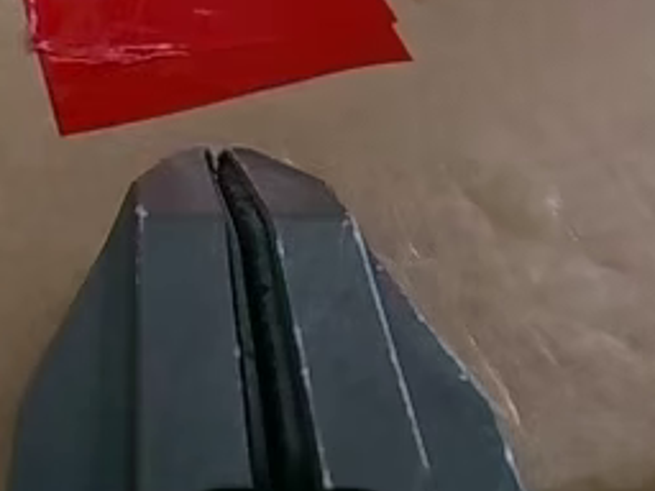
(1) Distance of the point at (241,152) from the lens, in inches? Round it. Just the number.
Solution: 4
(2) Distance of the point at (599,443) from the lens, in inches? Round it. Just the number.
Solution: 4
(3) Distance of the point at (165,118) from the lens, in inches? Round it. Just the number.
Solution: 4
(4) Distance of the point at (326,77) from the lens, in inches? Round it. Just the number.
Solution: 5
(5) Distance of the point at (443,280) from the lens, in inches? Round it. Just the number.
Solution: 4
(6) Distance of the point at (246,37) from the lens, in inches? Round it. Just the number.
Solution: 5
